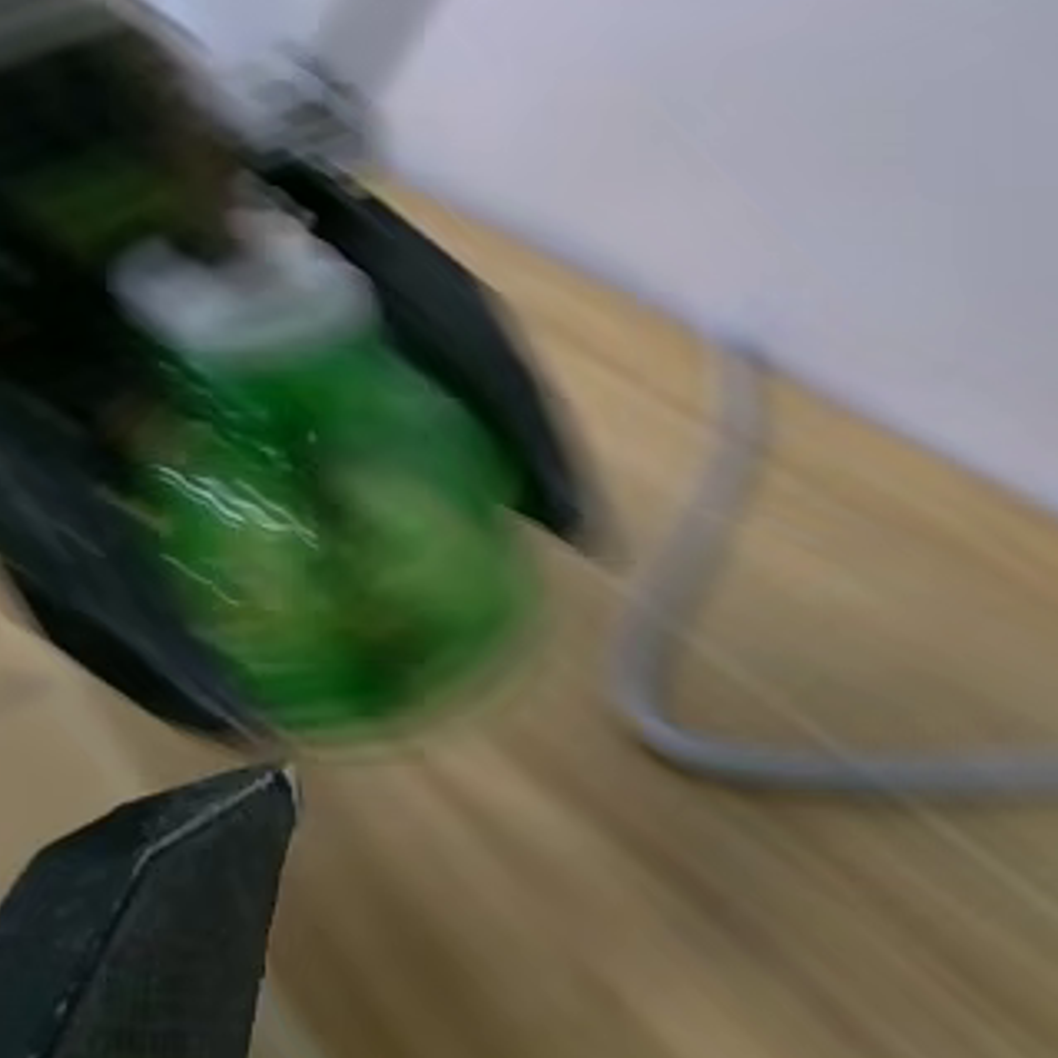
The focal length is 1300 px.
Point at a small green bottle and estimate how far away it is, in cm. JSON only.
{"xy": [339, 538], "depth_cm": 15.7}
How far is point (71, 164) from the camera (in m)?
0.174
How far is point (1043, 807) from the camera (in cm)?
33.0
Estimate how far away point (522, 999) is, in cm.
32.9
